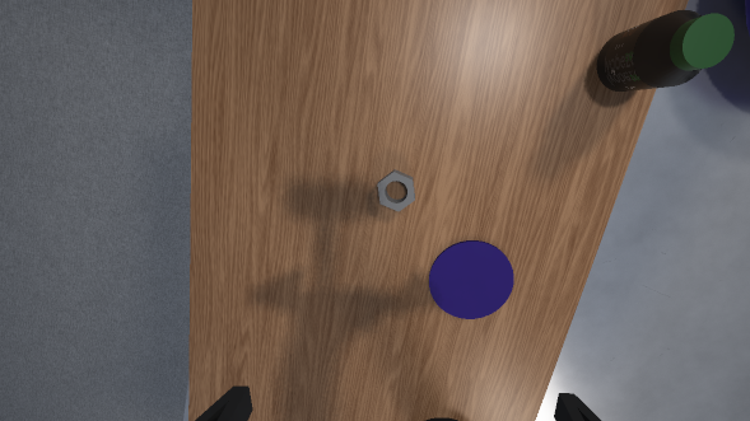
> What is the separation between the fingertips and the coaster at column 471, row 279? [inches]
10.9 inches
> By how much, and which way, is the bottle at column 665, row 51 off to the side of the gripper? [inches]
6.6 inches to the right
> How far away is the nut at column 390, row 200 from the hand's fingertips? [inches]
9.9 inches
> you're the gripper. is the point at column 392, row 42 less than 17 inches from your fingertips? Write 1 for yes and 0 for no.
1
